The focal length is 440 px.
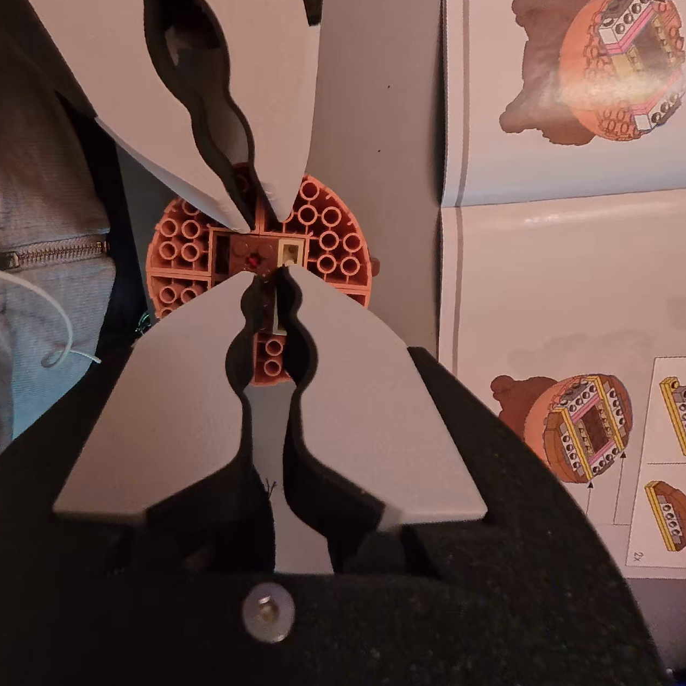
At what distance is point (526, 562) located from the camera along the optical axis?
65mm

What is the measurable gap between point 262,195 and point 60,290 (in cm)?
11.9

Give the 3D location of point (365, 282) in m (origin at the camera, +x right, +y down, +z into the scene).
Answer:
(0.007, -0.021, 0.153)

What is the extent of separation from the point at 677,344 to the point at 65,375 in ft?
0.966

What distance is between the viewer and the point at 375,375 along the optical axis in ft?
0.297

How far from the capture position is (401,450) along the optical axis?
7.6 cm

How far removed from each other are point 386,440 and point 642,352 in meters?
0.195

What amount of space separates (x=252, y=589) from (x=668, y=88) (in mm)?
223

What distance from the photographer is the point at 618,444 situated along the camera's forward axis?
241mm

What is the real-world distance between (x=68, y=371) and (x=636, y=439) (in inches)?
11.27

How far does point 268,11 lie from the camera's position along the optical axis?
0.096m

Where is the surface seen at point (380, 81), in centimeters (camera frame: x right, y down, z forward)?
(1.5, -11.0, 18.0)

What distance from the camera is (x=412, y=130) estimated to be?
188 mm

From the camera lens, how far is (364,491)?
0.227 feet

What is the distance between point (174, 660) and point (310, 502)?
0.031 metres

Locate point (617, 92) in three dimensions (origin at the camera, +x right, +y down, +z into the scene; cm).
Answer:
(10.3, -9.7, 18.1)

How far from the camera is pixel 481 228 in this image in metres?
0.202

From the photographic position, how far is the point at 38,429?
0.069 metres
